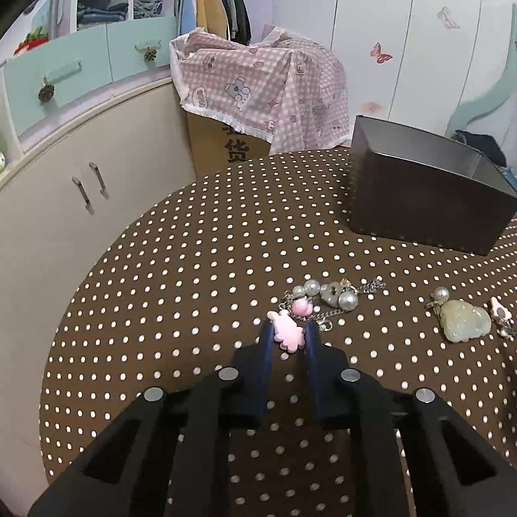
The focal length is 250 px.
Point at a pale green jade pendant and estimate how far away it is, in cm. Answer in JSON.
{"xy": [465, 320], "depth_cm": 12.9}
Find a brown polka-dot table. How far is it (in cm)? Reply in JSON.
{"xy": [170, 298], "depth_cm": 14.2}
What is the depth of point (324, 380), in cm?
7.9
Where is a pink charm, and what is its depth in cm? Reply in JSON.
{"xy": [288, 332], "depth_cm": 12.8}
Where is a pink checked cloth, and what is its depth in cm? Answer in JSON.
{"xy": [262, 92], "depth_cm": 61.1}
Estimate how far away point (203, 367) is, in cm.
11.7
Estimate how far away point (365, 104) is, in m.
1.187
